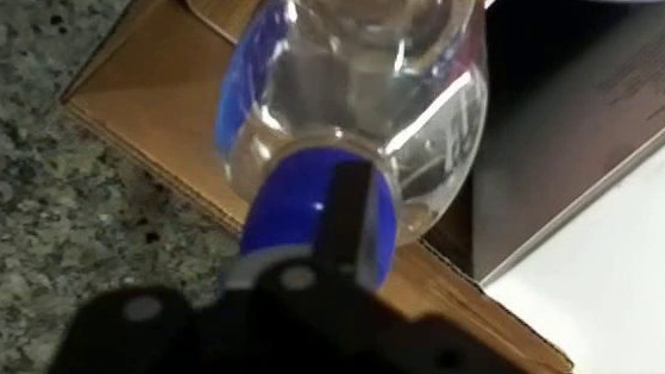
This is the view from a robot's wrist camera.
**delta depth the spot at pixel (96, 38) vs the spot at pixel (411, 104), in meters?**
0.191

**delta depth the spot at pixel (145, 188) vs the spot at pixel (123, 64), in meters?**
0.159

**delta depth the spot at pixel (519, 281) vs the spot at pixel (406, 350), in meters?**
0.227

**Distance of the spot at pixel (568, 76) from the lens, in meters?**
0.379

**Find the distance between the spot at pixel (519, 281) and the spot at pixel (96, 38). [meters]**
0.225

